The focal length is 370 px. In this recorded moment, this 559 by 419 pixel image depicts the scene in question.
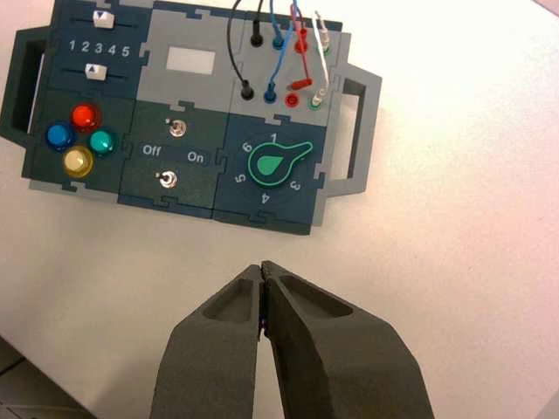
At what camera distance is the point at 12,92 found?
37.9 cm

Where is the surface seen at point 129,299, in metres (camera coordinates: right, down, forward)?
(-0.187, 0.113, 0.444)

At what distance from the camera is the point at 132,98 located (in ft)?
1.216

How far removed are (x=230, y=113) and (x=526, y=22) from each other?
1.214ft

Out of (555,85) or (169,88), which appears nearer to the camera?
(169,88)

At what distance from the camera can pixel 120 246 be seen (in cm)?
44.6

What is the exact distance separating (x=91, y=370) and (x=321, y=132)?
39.8 cm

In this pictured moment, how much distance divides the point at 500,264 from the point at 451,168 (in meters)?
0.125

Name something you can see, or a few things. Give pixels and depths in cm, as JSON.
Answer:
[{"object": "box", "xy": [180, 114], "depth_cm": 37.1}]

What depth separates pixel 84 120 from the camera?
35.9cm

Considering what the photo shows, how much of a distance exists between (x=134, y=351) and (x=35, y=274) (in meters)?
0.163

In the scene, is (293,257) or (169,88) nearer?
(169,88)

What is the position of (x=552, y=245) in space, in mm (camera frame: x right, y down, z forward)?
(310, 42, 459)

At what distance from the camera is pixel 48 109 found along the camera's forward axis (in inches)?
14.48

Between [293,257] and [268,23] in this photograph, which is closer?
[268,23]

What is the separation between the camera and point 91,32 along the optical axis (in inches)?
14.64

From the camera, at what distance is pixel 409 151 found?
0.459 m

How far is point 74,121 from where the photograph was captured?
35.9 cm
